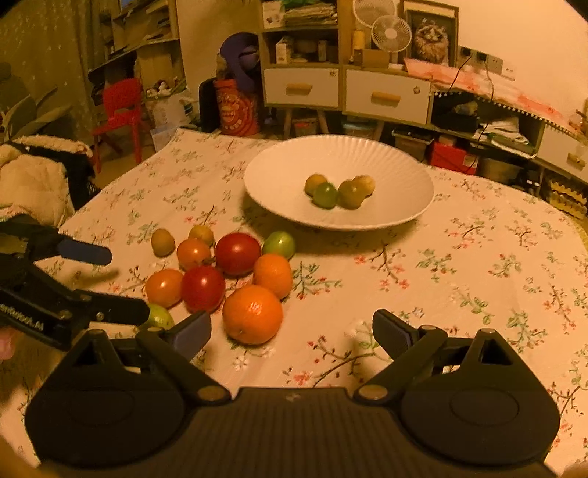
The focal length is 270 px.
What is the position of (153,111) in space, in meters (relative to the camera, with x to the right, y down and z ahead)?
(-0.864, -0.868, 1.389)

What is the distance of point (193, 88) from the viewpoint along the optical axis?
151.2 cm

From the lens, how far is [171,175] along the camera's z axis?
1.298 ft

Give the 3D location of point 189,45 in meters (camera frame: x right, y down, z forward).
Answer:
(-0.686, -1.370, 1.356)

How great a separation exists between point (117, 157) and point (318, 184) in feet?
5.772

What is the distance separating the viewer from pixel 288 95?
3.723 ft

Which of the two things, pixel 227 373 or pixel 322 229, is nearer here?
pixel 227 373

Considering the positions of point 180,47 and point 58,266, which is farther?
point 180,47

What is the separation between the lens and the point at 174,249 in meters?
0.270

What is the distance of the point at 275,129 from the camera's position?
4.566 ft

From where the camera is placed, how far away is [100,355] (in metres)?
0.061

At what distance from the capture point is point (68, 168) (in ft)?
1.513

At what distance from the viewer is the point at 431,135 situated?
3.341 feet

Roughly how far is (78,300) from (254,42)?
148.3 centimetres

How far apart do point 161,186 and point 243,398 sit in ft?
1.286

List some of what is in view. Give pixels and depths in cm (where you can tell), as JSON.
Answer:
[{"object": "fleecy coat", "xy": [35, 177]}, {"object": "large orange", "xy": [253, 313], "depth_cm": 17.1}, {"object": "red chair", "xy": [121, 107], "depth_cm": 131.4}]

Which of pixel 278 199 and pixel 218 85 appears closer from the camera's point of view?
pixel 278 199

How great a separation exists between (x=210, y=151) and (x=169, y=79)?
1.432 m
